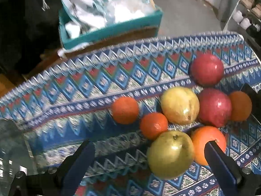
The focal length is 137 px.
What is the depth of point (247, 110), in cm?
21.5
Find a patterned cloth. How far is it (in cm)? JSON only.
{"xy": [109, 77], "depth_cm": 26.1}
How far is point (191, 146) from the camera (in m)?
0.167
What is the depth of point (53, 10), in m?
0.321
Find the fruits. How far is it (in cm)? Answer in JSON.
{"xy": [180, 106], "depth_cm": 19.6}
